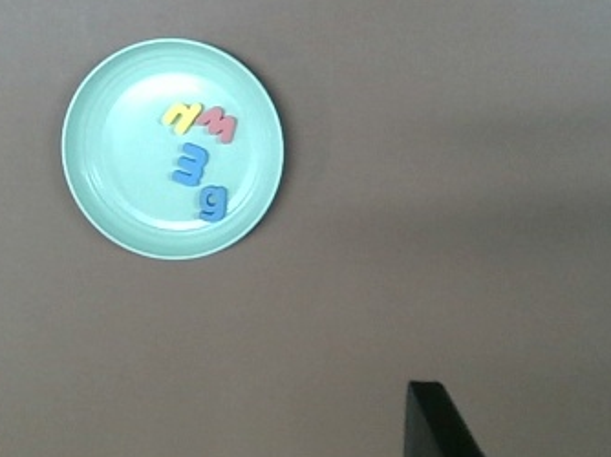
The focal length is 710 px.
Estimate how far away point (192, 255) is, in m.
0.641
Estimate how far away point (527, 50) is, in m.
0.622
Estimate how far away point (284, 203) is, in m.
0.655
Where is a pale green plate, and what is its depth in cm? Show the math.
Position in the image: (92, 187)
Edge pixels: (61, 148), (284, 148)
Span in pixels = 284 - 61 = 223 px
Actual span ≈ 20.0 cm
Distance = focal length × actual span / span in pixels = 710 × 20.0 / 223 = 63.7 cm
